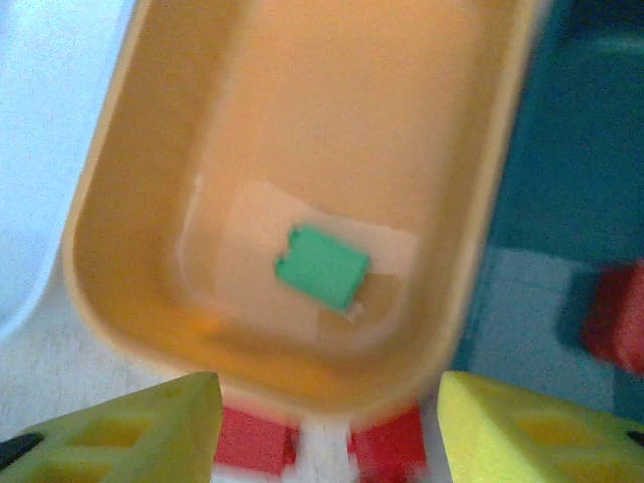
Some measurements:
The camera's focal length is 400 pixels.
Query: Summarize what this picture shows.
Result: A blurry view from above shows an orange tray holding a small green block, with a pale blue container and a dark teal container beside it, red blocks nearby and yellow gripper fingers at the bottom.
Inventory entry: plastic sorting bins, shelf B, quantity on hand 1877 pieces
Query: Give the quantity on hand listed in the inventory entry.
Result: 1877 pieces
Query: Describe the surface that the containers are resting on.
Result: They rest on a pale, light grey or whitish surface.
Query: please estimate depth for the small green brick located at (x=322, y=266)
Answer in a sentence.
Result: I'd estimate 0.192 metres.
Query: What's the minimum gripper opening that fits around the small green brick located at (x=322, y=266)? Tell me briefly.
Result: The small green brick located at (x=322, y=266): about 0.040 metres.
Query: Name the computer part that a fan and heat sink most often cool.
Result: The processor (CPU)
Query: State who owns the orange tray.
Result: Can't tell from the photo.
